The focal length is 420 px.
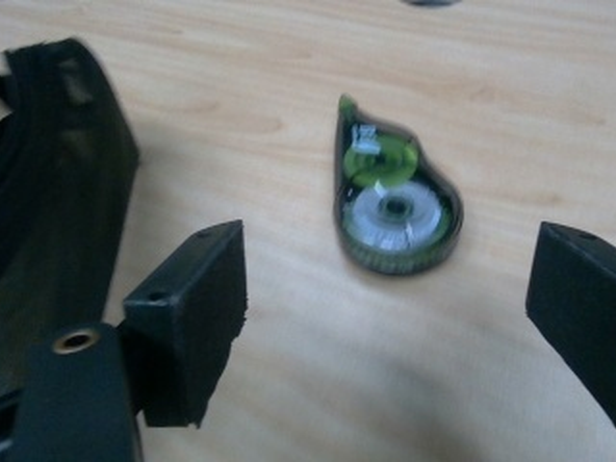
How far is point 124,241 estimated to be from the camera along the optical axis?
0.18m

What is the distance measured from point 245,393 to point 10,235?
0.08 metres

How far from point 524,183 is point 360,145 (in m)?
0.07

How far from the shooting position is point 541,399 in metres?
0.12

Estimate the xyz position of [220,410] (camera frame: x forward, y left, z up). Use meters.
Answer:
(0.135, 0.027, -0.057)

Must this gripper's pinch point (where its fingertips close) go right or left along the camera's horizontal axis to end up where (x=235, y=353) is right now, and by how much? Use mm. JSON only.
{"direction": "left", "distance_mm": 43}

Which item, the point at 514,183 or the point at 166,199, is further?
the point at 166,199

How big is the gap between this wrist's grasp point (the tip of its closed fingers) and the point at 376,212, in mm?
47

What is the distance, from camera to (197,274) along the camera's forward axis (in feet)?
0.25

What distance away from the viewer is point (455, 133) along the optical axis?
0.20 metres

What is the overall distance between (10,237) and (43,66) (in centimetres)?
7.6

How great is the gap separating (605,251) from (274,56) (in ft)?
0.73

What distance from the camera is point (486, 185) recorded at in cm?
17.4

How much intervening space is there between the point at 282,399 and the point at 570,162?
156mm

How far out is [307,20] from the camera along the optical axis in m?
0.28

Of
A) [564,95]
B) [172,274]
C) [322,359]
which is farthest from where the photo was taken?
[564,95]

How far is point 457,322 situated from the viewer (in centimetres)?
14.0

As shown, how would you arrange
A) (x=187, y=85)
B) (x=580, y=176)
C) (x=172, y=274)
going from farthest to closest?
(x=187, y=85), (x=580, y=176), (x=172, y=274)

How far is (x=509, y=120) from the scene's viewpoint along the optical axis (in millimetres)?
196

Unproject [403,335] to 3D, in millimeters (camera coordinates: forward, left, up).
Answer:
(140, -33, -36)

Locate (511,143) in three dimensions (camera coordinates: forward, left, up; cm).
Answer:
(18.7, -9.5, 4.1)

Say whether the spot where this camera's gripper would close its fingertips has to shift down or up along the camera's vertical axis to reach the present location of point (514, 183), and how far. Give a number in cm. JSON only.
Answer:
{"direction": "up", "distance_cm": 2.7}

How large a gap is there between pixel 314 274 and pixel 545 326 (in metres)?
0.09

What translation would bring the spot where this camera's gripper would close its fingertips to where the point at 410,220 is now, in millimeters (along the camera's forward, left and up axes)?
(39, -19, 10)

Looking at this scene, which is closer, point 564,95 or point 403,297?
point 403,297

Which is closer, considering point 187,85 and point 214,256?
point 214,256

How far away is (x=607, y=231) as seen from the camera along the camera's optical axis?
5.97 inches
